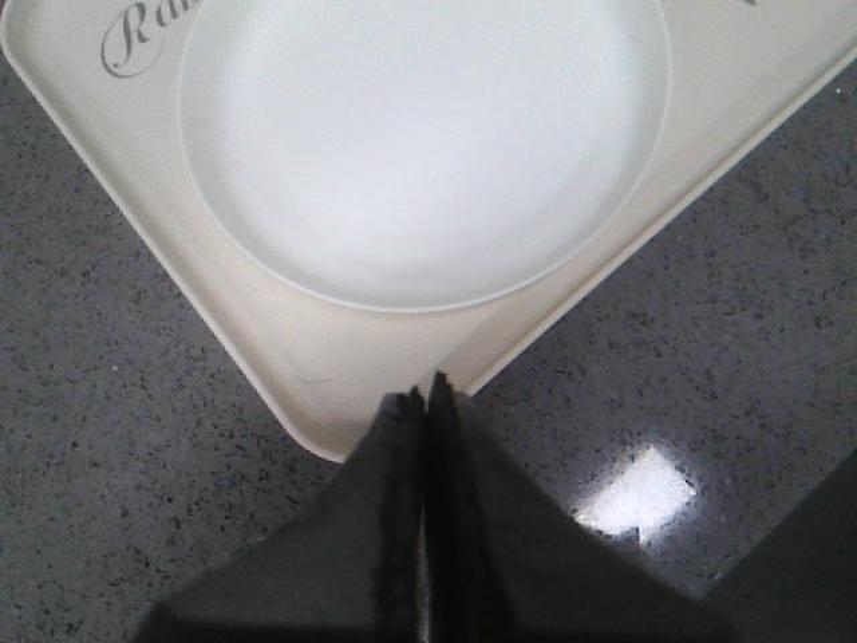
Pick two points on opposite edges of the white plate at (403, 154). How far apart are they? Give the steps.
Physical size ~ 17.6 cm
Edge pixels: (185, 155), (648, 155)
Size in the image = 648 - 185 = 463 px
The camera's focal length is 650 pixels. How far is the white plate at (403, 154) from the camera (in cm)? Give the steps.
Depth = focal length * physical size / size in the image = 650 * 17.6 / 463 = 24.7 cm
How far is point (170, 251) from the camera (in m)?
0.26
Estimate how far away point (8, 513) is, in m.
0.24
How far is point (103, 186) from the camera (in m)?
0.27
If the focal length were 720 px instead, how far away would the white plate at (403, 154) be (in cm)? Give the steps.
Depth = focal length * physical size / size in the image = 720 * 17.6 / 463 = 27.4 cm
